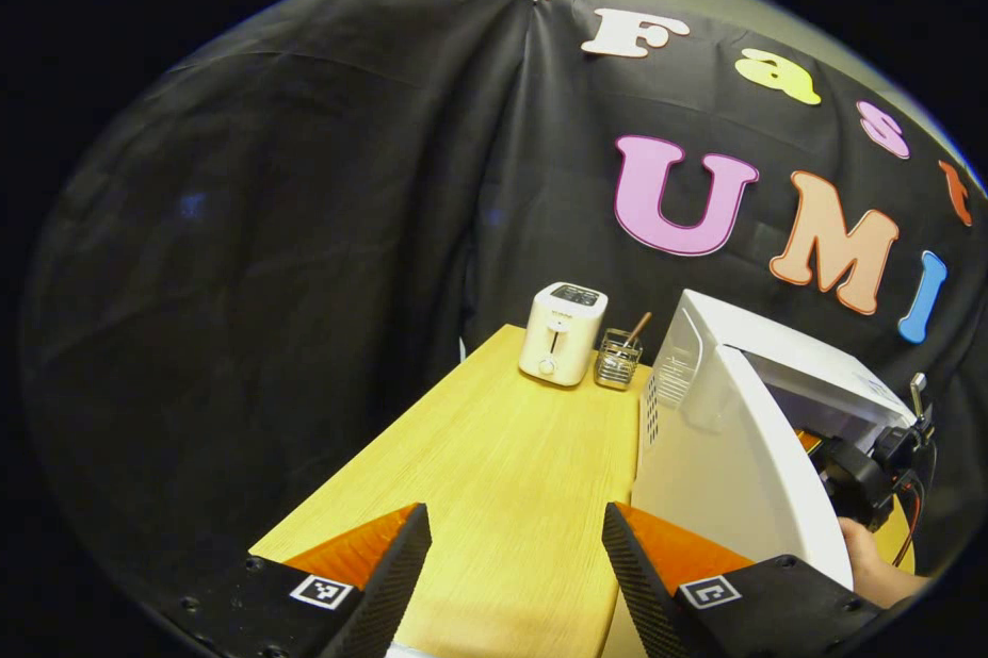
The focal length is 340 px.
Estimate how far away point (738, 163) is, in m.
0.507
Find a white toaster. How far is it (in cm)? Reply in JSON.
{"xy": [564, 315], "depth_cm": 56.6}
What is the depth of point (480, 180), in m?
0.721
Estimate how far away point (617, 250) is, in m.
0.749
